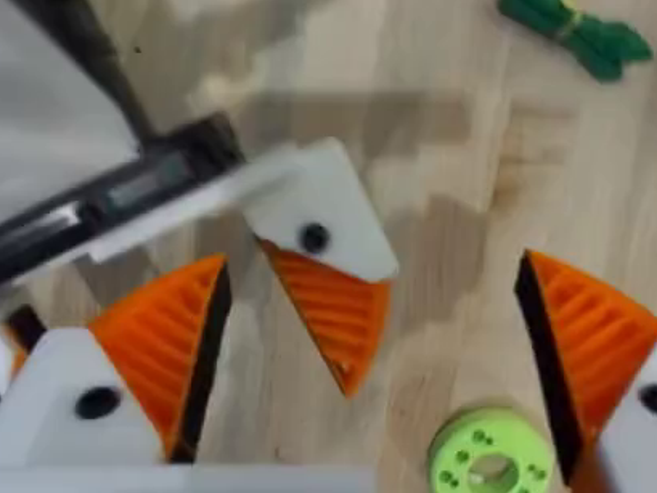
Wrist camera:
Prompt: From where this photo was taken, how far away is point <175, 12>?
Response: Maybe 35.6 cm.

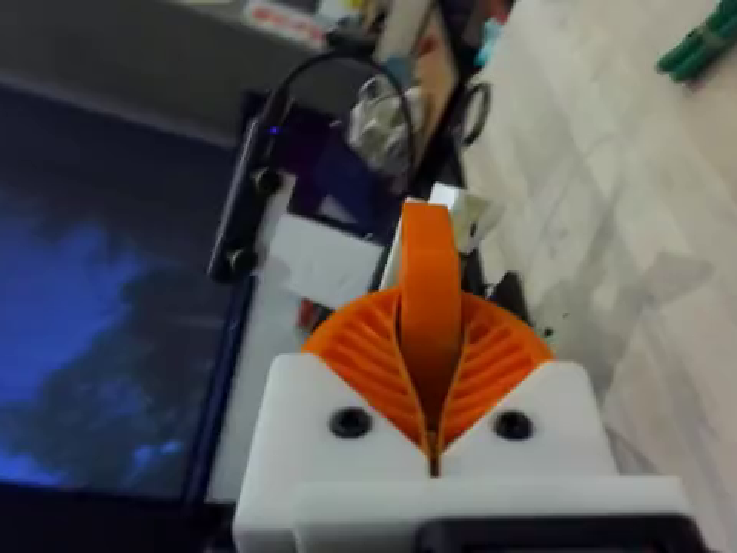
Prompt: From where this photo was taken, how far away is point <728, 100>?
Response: Maybe 37.0 cm.

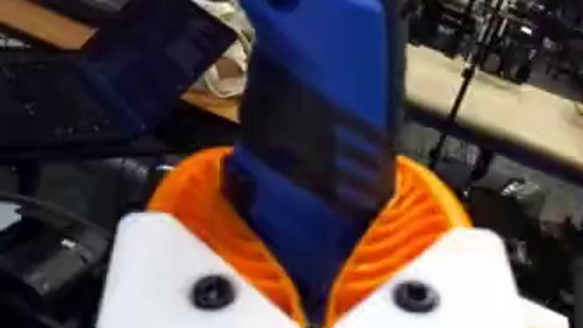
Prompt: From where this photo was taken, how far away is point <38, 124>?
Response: Maybe 88.3 cm.

